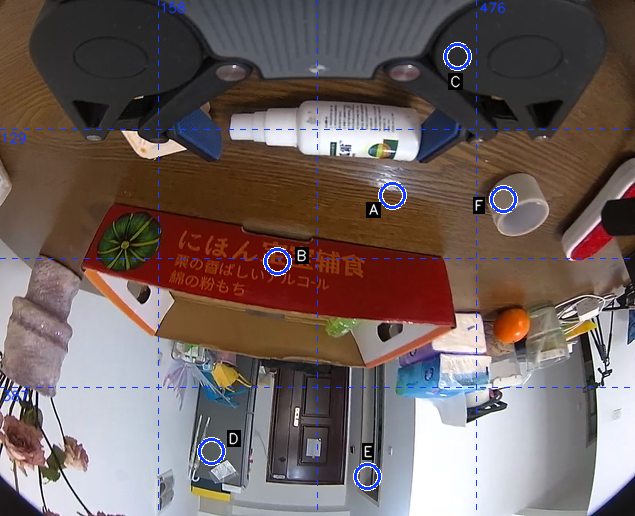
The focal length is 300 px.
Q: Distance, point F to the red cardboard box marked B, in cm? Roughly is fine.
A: 18 cm
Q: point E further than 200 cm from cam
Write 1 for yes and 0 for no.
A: 1
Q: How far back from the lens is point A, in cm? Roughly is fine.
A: 21 cm
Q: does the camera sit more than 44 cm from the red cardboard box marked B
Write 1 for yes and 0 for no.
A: 0
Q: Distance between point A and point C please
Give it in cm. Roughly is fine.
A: 16 cm
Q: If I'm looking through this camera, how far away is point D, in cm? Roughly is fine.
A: 210 cm
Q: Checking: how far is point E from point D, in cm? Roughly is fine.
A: 220 cm
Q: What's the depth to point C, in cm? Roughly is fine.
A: 5 cm
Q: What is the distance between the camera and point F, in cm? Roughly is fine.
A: 18 cm
